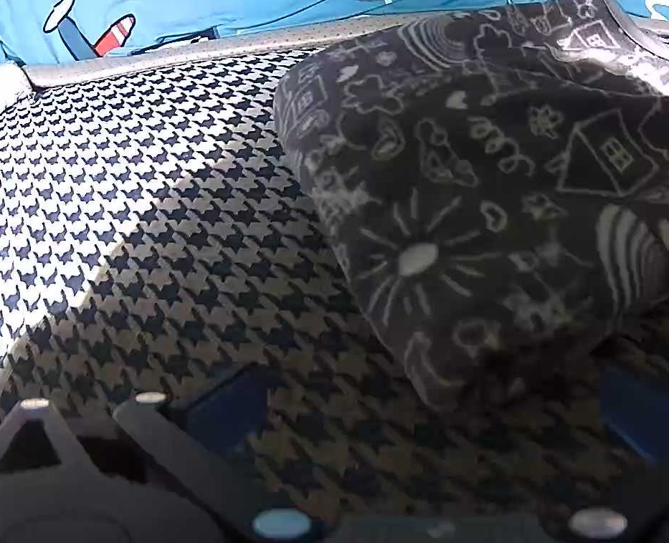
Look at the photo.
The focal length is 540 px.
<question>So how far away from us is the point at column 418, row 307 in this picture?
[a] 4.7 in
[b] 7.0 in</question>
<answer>[b] 7.0 in</answer>
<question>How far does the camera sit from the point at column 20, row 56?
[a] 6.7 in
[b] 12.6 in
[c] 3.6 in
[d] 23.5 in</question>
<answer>[d] 23.5 in</answer>
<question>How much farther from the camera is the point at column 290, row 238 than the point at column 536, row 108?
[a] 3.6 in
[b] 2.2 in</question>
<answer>[a] 3.6 in</answer>
